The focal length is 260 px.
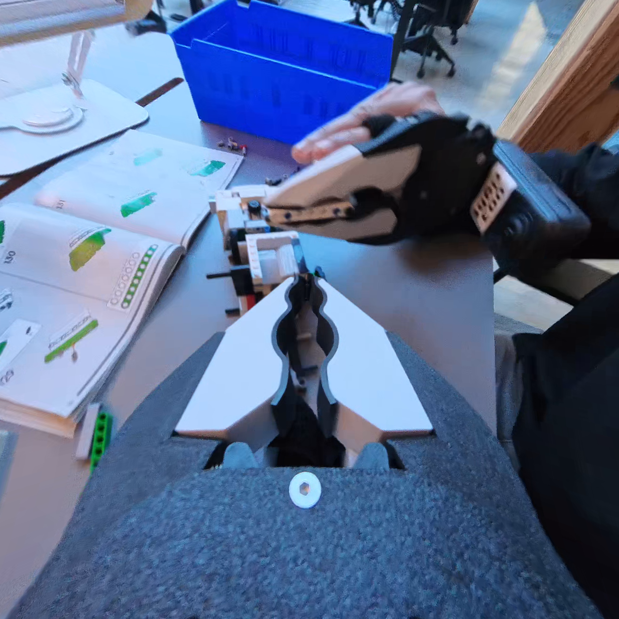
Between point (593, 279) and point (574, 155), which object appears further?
point (593, 279)

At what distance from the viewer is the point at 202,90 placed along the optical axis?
1.249ft

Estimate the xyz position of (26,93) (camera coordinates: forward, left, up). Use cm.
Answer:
(38.9, 42.3, 32.4)

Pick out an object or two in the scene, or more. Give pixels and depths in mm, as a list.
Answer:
- blue bin [284,73]: 336 mm
- part-built lego model [264,258]: 232 mm
- open instruction booklet [100,234]: 263 mm

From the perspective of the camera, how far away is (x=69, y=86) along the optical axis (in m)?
0.403

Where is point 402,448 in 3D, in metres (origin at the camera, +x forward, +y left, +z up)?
(0.060, -0.022, -0.032)

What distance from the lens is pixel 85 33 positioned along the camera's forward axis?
322 millimetres

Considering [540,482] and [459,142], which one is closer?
[459,142]

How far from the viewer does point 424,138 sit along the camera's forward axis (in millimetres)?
156

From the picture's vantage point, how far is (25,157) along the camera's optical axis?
1.082 feet

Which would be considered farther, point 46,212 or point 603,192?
point 603,192

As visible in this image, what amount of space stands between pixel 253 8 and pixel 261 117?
0.220m

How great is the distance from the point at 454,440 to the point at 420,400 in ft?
0.039

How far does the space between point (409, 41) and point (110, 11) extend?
3.400 metres

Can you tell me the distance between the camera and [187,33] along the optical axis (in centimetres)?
36.1

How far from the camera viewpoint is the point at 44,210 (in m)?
0.275

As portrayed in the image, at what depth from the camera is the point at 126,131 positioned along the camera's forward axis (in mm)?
389

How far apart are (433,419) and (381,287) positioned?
25.0cm
